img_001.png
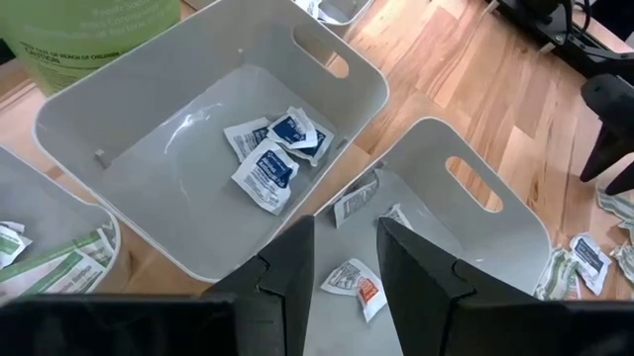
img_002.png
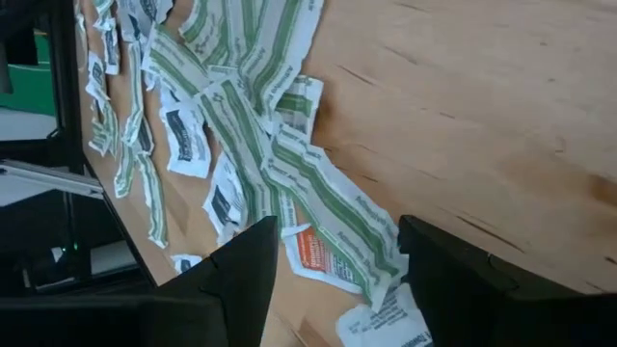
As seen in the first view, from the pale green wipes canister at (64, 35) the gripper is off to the right.
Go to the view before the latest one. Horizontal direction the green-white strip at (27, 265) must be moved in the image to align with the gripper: right.
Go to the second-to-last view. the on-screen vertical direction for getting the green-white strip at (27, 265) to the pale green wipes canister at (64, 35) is up
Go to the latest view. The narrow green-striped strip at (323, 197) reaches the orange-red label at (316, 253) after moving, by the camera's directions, 0.003 m to the left, 0.025 m down and 0.010 m forward.
